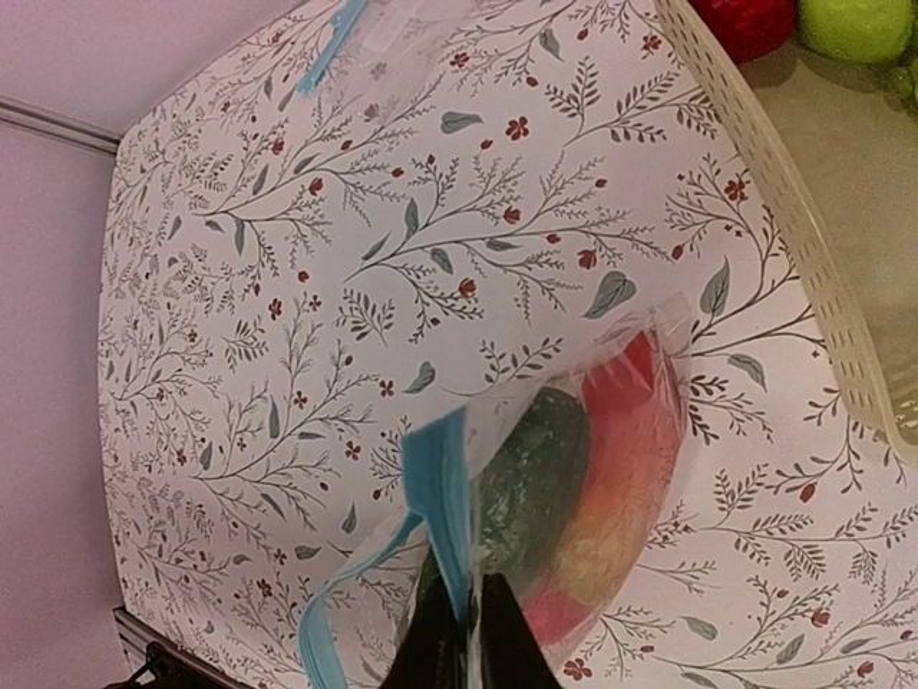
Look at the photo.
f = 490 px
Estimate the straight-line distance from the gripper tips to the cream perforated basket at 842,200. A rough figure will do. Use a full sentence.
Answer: The distance from the fingertips to the cream perforated basket at 842,200 is 11 inches.
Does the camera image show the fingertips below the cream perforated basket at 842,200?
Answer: Yes.
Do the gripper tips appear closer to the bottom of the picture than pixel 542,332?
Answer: Yes.
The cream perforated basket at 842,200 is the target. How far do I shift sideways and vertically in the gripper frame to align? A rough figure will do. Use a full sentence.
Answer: Move the gripper 8 inches to the right and 3 inches up.
